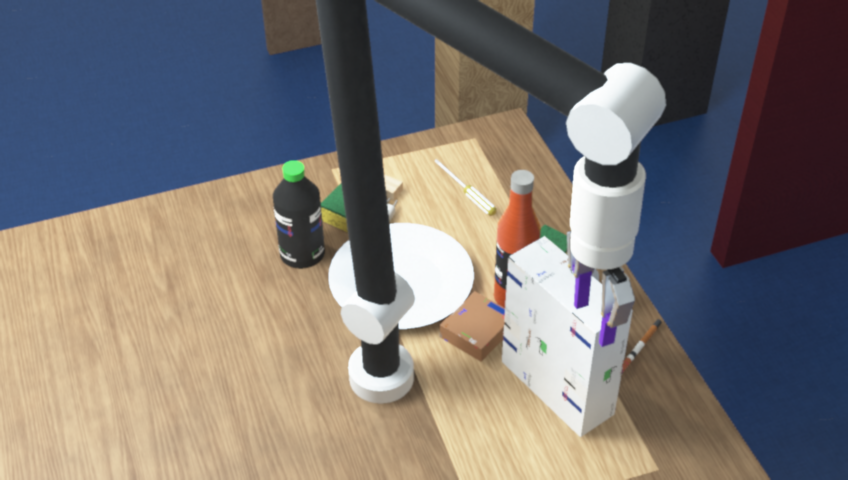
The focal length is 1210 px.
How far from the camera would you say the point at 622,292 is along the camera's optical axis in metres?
1.23

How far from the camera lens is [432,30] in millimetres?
1167

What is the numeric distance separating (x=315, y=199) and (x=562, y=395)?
17.86 inches

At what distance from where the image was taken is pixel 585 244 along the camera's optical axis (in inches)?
48.06

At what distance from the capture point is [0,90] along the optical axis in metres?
3.59

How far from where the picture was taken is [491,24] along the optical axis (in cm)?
114.2

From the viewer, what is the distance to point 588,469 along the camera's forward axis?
1554 mm

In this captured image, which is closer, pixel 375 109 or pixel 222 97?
pixel 375 109

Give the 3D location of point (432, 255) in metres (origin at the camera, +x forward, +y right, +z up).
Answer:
(1.817, 0.013, -0.023)

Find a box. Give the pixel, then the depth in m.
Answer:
(475,326), 1.690 m

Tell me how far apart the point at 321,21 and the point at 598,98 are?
31.8cm

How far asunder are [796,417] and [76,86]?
2.23m

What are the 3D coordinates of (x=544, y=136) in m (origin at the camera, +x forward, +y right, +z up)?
(3.432, 0.341, 0.293)

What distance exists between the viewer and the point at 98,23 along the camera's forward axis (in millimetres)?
3833

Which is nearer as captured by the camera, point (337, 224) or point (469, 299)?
point (469, 299)

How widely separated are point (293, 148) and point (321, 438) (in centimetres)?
189.6

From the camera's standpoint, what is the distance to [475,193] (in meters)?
1.90

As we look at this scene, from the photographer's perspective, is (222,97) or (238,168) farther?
(222,97)
